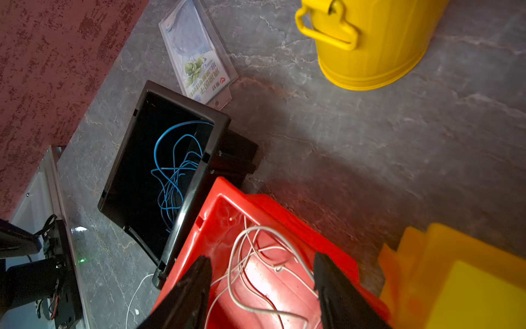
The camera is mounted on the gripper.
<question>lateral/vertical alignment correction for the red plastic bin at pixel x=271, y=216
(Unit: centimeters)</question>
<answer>0.7 cm to the right / 0.6 cm up</answer>
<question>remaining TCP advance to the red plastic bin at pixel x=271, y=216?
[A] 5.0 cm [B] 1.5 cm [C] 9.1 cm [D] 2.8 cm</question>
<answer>D</answer>
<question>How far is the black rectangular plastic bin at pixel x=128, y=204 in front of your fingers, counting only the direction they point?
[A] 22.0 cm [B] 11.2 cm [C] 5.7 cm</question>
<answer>B</answer>
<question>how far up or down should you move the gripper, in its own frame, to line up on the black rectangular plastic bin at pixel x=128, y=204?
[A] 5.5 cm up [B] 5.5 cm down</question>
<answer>B</answer>
